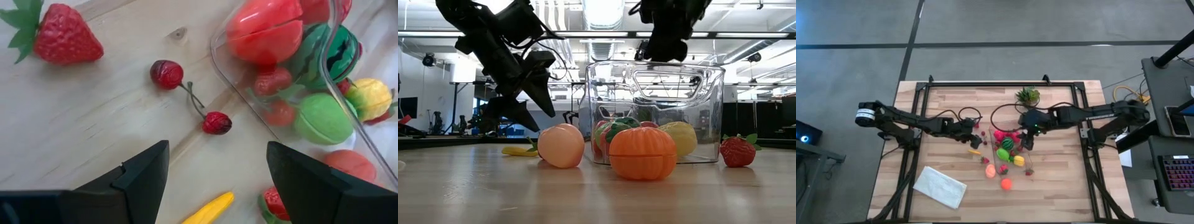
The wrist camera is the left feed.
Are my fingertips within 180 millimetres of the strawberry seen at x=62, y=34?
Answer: yes
